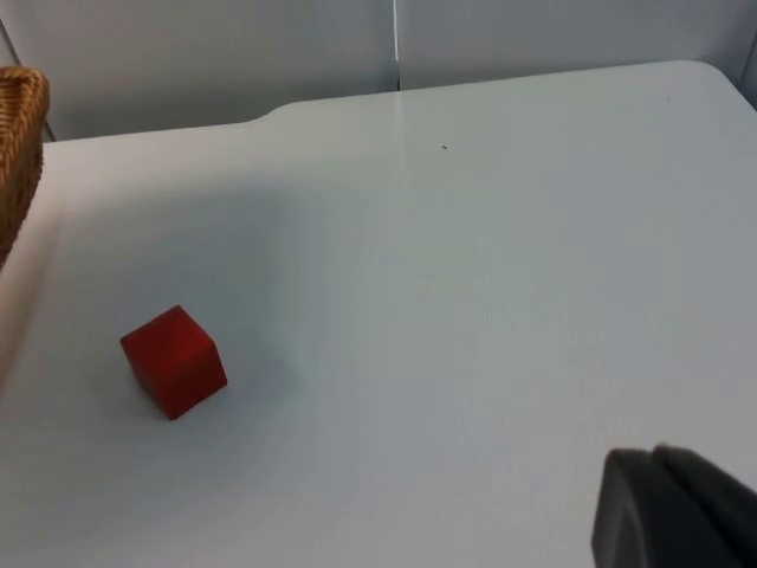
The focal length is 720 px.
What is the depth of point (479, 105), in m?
0.785
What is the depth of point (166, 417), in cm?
52.6
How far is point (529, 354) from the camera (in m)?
0.543
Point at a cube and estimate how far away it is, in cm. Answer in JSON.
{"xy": [174, 360], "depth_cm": 49.8}
